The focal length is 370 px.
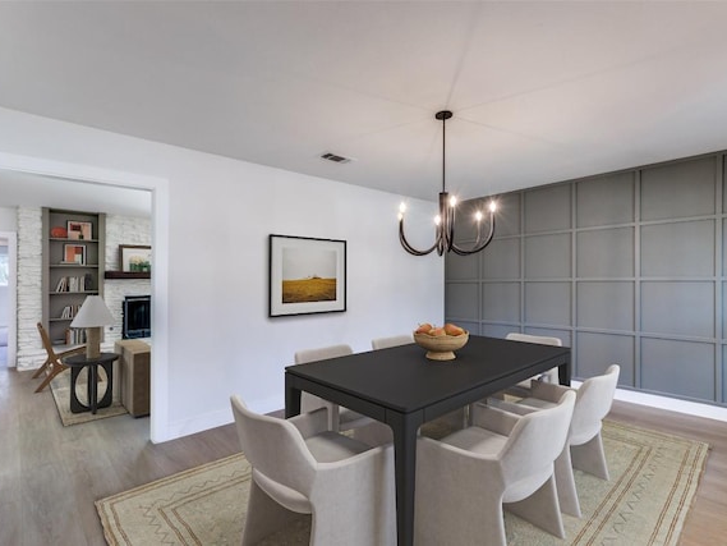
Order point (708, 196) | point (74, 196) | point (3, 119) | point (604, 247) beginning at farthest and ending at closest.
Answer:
point (74, 196)
point (604, 247)
point (708, 196)
point (3, 119)

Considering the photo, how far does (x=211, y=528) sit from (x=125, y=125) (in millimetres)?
2656

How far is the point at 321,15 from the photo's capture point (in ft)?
5.14

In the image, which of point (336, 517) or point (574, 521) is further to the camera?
point (574, 521)

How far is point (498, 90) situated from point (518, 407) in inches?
73.9

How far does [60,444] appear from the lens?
299 centimetres

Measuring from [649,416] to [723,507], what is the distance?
151 cm

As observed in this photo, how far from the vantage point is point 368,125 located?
8.84ft

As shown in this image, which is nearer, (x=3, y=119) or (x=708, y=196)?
(x=3, y=119)

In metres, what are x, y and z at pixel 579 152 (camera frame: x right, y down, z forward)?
(1.90, -1.06, 3.27)

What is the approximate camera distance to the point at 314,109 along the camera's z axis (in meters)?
2.43

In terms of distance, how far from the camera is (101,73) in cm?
202

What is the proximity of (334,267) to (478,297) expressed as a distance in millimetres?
2257

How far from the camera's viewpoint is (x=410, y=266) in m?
5.09

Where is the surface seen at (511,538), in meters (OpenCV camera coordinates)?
(0.75, 1.34, 1.88)

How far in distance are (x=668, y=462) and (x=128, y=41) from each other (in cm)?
412

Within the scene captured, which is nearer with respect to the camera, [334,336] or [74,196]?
[334,336]

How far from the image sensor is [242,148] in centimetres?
319

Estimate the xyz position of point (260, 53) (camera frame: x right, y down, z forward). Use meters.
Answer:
(-0.50, -1.07, 1.83)

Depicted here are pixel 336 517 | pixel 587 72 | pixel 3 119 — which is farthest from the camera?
pixel 3 119

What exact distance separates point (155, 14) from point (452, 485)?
7.70 feet

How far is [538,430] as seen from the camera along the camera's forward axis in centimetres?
145

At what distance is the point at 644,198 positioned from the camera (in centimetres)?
380
